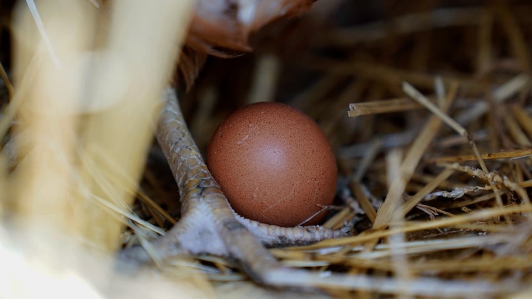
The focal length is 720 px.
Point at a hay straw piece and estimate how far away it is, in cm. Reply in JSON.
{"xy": [409, 165], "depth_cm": 27.1}
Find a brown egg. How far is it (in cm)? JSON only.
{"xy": [273, 164], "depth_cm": 23.7}
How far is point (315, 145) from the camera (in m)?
0.245
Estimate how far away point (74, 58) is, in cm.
25.9
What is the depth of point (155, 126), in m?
0.262
